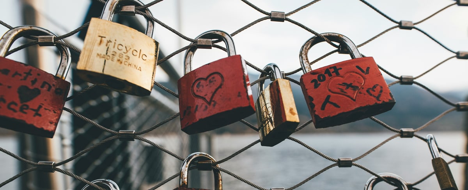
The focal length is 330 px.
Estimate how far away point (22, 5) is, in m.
0.283
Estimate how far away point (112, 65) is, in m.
0.173
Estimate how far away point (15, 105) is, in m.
0.165
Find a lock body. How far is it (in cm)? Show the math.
Position in the image: (345, 92)
Edge pixels: (304, 97), (387, 87)
Apparent size = sqrt((387 - 304)^2 + (97 - 87)^2) = 84 px
Real size: about 4.8 cm
Distance = focal length * real size / apparent size = 330 * 4.8 / 84 = 18.9 cm
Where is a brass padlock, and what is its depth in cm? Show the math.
Position in the image: (275, 108)
Edge pixels: (273, 63), (276, 143)
Apparent size = sqrt((276 - 273)^2 + (143 - 63)^2) = 80 px
Real size: about 4.5 cm
Distance = focal length * real size / apparent size = 330 * 4.5 / 80 = 18.6 cm
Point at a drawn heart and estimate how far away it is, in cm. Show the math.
Position in the image: (346, 85)
Edge pixels: (328, 87), (363, 83)
Apparent size = sqrt((363 - 328)^2 + (87 - 83)^2) = 35 px
Real size: about 2.1 cm
Distance = focal length * real size / apparent size = 330 * 2.1 / 35 = 19.8 cm
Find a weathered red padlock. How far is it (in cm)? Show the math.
Position in the image: (213, 90)
Edge pixels: (201, 132), (229, 36)
Apparent size = sqrt((229 - 201)^2 + (132 - 36)^2) = 100 px
Real size: about 5.5 cm
Distance = focal length * real size / apparent size = 330 * 5.5 / 100 = 18.1 cm
